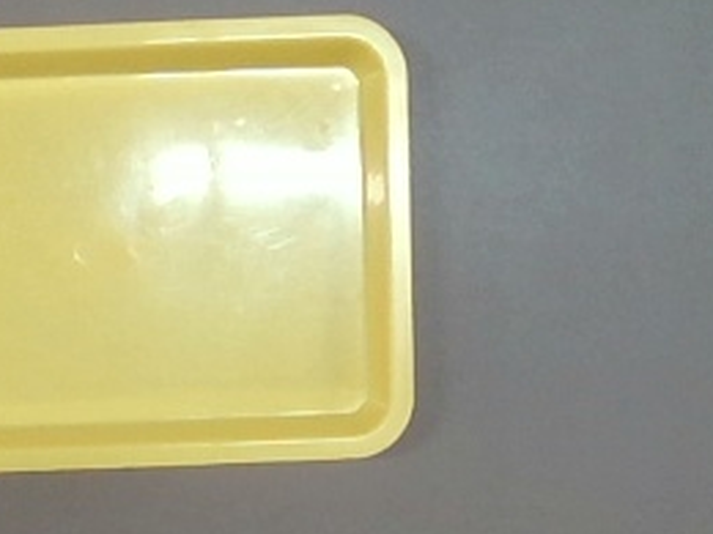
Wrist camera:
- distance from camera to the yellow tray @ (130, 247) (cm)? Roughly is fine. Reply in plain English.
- About 65 centimetres from the camera.
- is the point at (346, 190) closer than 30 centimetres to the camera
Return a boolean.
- false
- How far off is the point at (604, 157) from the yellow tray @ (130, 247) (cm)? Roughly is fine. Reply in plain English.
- Roughly 30 centimetres in a straight line.
